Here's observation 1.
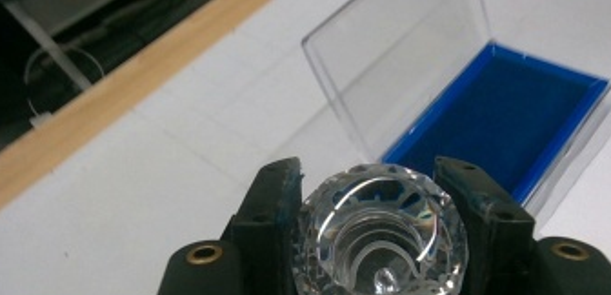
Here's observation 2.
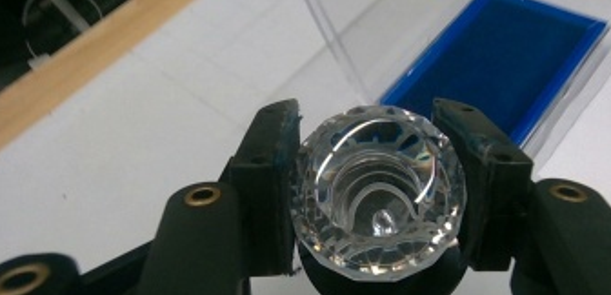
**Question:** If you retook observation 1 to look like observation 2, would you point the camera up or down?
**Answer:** Down

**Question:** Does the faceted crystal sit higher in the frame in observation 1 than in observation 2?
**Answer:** No

